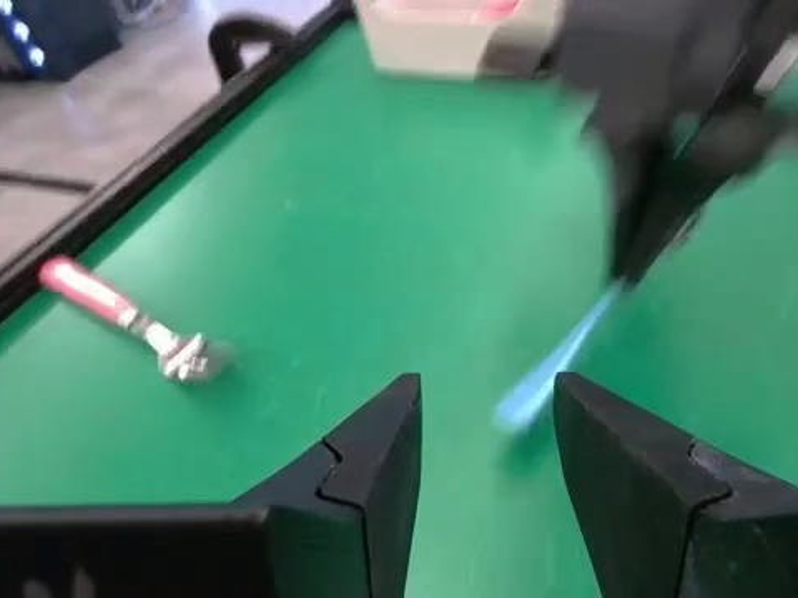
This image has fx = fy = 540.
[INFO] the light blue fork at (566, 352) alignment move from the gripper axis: 0.054 m right; 0.061 m down.
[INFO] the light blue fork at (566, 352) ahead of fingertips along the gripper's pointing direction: 0.152 m.
